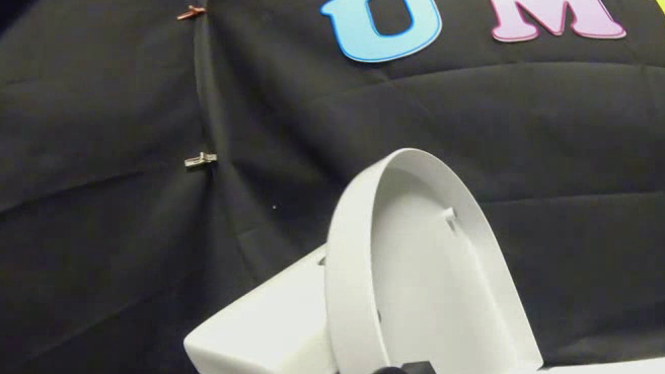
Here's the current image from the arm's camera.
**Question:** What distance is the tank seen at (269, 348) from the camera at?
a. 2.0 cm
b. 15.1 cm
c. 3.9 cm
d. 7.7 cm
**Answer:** b. 15.1 cm

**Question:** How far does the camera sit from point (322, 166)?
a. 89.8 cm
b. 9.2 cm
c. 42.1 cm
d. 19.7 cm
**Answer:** a. 89.8 cm

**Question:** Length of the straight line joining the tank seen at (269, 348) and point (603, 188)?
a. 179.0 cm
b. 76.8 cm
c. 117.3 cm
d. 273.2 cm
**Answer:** b. 76.8 cm

